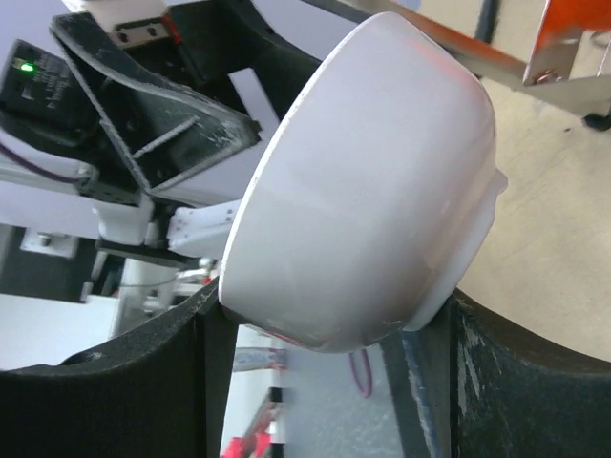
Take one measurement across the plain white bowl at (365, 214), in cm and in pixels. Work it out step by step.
Real span ≈ 8.5 cm
Edges: (289, 340), (453, 59)
Span in pixels = √((453 − 289)² + (340 − 59)²) = 325 px
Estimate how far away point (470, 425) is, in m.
0.093
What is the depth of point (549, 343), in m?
0.084
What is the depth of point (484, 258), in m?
0.350
